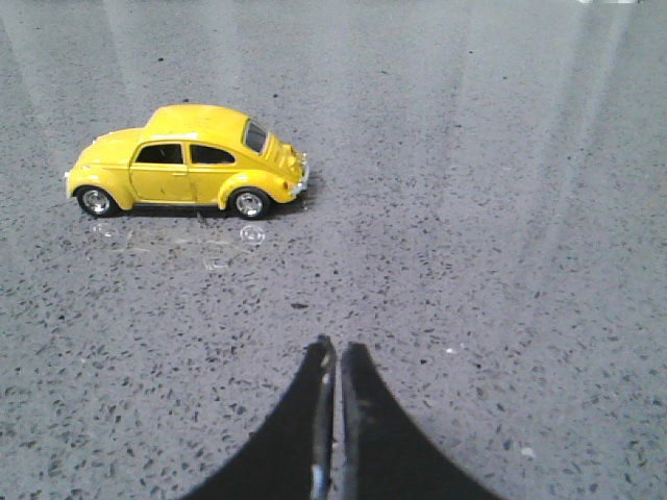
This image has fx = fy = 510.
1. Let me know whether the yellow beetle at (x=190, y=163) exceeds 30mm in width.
yes
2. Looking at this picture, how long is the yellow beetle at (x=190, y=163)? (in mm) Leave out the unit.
106
